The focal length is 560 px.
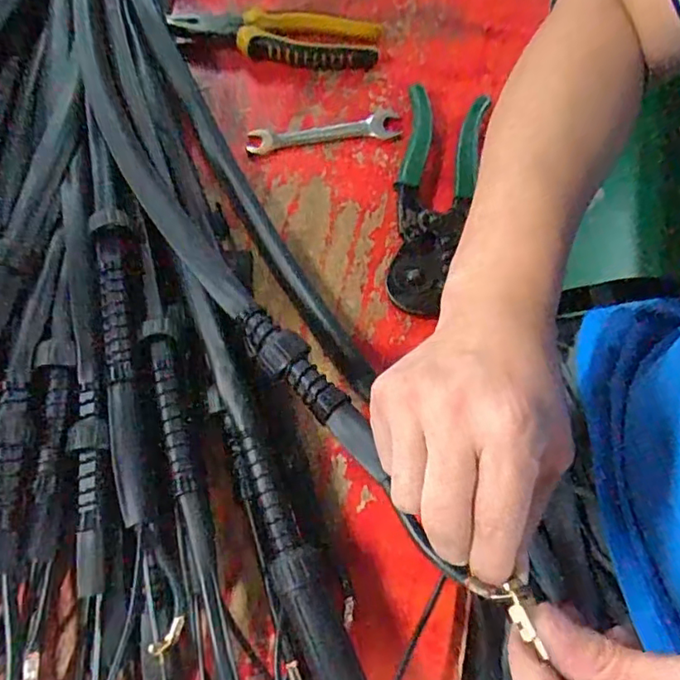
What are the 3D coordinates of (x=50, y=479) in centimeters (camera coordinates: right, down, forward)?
(-17.3, 8.3, 33.5)

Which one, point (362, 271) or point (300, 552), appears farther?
point (362, 271)

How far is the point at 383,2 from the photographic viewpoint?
564 millimetres

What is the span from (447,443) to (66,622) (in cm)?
26.7

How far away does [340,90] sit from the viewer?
0.514 meters

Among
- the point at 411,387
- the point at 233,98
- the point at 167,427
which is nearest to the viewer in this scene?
the point at 411,387

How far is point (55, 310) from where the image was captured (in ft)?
1.211

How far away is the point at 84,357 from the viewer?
1.169ft

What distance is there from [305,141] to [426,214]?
13.0 cm

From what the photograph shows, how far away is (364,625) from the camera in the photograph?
34.0 cm

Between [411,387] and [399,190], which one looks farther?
[399,190]

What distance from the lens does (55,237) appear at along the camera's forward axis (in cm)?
39.2

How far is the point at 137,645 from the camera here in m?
0.321

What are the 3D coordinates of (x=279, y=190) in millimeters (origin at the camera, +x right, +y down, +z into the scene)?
(-51, -126, 466)

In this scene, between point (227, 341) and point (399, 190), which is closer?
point (227, 341)

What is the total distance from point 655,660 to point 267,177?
409 mm

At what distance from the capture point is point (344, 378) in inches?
15.87

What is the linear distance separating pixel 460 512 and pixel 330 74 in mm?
430

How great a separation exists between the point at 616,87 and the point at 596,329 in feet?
0.753

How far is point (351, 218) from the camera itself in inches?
17.99

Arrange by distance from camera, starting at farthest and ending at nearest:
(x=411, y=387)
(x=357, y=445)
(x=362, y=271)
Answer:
1. (x=362, y=271)
2. (x=357, y=445)
3. (x=411, y=387)

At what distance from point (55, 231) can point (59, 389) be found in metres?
0.121

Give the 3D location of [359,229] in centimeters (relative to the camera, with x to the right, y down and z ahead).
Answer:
(1.6, -9.1, 45.4)
